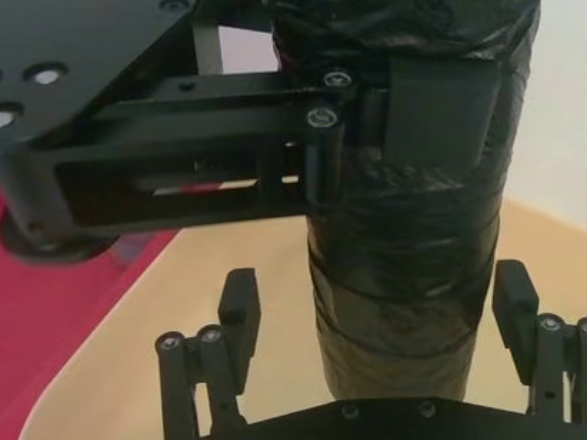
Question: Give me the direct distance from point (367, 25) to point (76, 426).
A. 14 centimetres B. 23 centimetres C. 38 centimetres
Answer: B. 23 centimetres

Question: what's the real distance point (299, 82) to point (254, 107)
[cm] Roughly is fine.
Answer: 1 centimetre.

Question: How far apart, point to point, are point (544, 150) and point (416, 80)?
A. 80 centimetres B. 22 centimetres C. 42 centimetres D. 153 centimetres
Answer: B. 22 centimetres

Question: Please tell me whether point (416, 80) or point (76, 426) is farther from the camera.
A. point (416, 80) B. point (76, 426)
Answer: B. point (76, 426)

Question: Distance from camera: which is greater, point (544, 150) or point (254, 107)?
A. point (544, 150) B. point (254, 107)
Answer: A. point (544, 150)

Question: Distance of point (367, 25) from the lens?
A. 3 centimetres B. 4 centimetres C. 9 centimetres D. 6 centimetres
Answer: C. 9 centimetres

